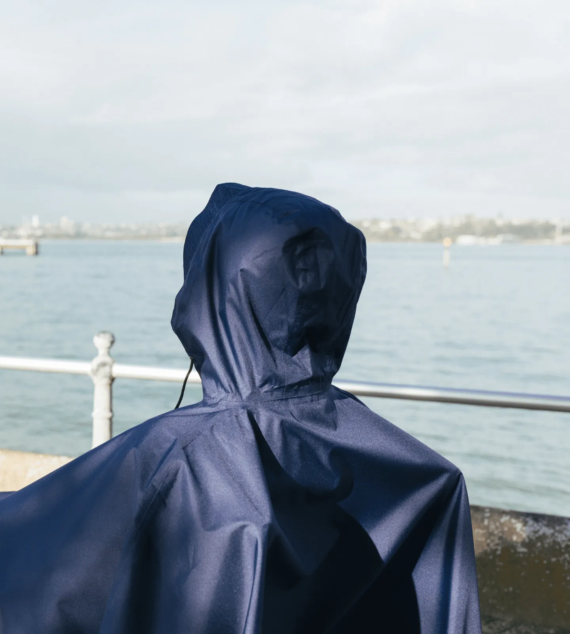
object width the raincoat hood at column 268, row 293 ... 26 cm
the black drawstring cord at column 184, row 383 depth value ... 195 cm
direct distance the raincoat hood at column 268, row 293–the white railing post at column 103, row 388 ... 197 cm
